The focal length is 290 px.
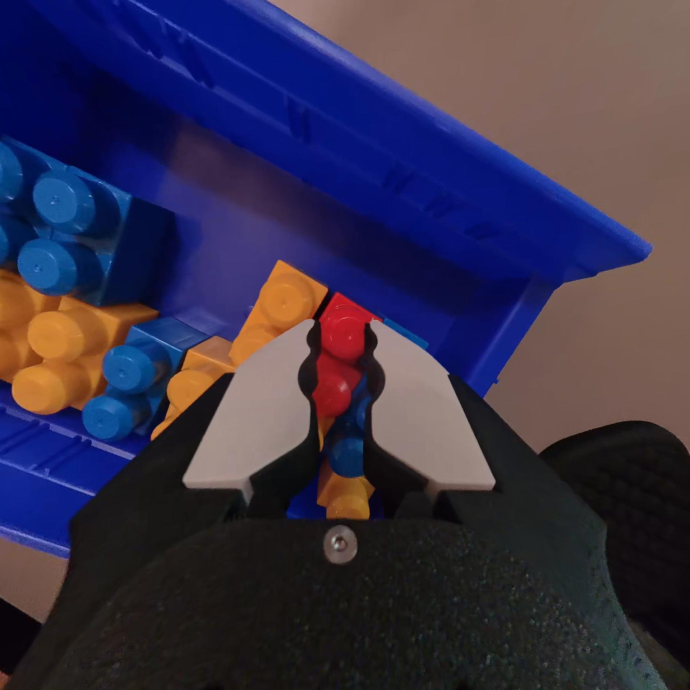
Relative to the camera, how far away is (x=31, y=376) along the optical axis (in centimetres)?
14.7

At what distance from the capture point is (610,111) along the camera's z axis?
178 mm

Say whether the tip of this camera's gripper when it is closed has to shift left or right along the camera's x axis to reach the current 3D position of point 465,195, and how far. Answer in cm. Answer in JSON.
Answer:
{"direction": "right", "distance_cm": 4.9}

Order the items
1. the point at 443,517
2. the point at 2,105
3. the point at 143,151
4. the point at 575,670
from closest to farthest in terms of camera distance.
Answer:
the point at 575,670 < the point at 443,517 < the point at 2,105 < the point at 143,151

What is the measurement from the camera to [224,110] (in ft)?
0.464

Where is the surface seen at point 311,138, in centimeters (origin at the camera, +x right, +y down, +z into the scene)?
(-1.5, -9.2, 12.9)

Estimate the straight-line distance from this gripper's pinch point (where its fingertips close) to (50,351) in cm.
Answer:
14.6

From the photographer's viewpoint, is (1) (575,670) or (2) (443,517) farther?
(2) (443,517)

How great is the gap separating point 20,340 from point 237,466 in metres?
0.186

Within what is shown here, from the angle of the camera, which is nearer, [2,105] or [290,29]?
[290,29]

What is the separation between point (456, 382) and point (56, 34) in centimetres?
24.9

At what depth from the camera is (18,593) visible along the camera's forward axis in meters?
0.255

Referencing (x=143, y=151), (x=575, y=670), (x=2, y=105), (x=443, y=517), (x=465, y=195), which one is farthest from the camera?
(x=143, y=151)

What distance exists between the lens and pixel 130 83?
16.2 cm

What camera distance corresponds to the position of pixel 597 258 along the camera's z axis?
0.373ft

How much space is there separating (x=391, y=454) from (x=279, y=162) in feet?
0.576

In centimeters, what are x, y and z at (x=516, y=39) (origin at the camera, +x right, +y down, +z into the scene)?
(10.0, -17.8, 16.8)

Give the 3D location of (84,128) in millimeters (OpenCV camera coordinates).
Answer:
(-155, -129, 173)

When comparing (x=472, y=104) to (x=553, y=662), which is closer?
(x=553, y=662)

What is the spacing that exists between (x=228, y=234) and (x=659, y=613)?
48.4cm

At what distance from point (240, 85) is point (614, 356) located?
0.287 m

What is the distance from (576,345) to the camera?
21.5 centimetres

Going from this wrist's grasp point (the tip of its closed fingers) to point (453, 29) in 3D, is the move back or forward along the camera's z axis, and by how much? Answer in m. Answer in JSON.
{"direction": "forward", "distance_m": 0.023}

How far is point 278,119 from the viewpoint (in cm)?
12.7

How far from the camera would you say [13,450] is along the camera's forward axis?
0.144m

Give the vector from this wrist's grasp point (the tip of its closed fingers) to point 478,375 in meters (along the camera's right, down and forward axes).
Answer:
(0.077, 0.027, 0.021)

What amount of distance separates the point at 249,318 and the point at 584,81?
0.804 ft
